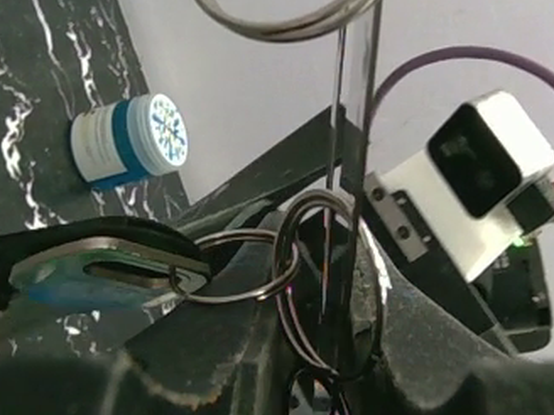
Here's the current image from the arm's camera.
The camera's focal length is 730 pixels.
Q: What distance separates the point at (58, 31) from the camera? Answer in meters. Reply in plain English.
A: Close to 0.590 m.
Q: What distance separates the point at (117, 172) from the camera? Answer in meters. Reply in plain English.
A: Close to 0.570 m.
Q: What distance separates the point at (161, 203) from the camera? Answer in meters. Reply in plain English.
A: Close to 0.696 m.
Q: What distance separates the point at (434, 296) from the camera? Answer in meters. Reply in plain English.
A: Close to 0.293 m.
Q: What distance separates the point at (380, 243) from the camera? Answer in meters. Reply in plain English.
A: Close to 0.309 m.
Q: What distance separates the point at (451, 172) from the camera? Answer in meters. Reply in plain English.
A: Close to 0.308 m.
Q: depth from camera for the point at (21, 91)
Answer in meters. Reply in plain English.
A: Maybe 0.524 m.
